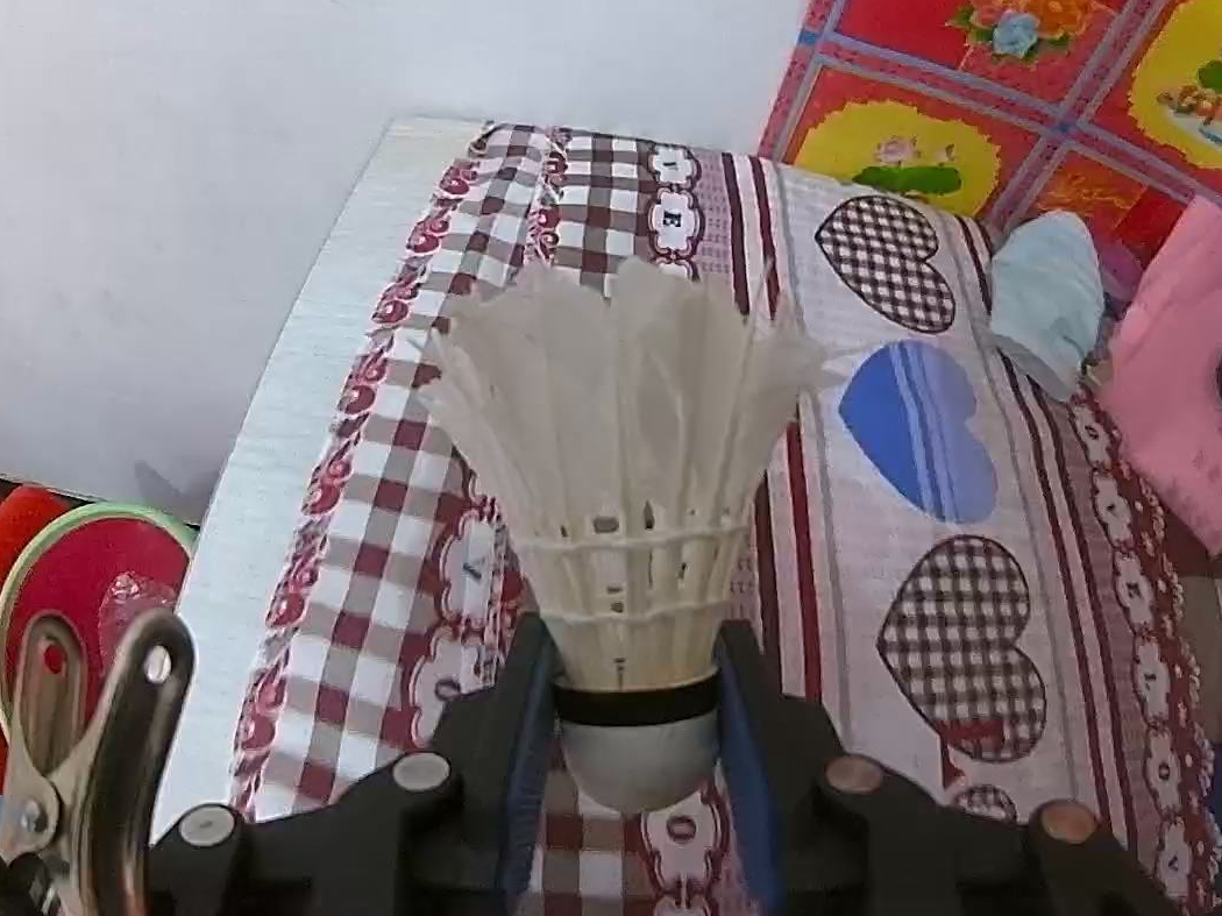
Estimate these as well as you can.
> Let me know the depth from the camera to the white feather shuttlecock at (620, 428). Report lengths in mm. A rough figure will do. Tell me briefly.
97 mm.
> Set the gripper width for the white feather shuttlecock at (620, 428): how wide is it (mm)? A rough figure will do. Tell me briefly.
About 50 mm.
